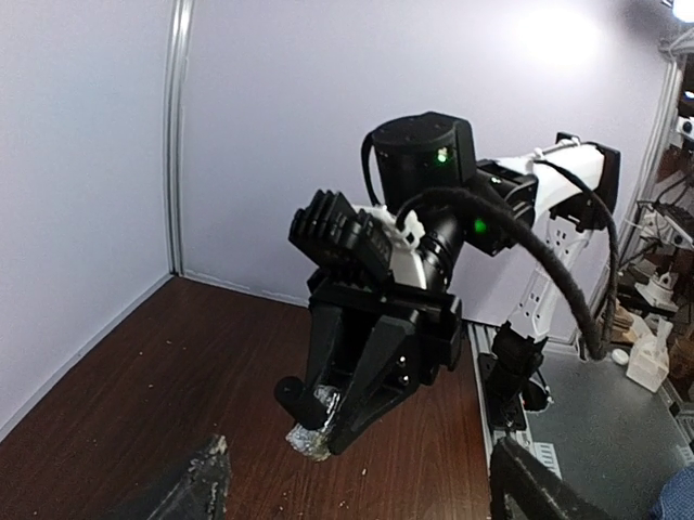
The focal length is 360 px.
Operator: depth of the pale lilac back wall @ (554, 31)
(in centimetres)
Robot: 51.5cm.
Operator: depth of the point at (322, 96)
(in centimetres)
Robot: 64.7cm.
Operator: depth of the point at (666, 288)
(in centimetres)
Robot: 102.1cm.
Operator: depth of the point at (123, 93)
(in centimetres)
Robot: 53.6cm.
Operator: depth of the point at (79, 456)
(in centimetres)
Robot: 35.9cm.
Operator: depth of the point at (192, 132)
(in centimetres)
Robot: 71.7cm.
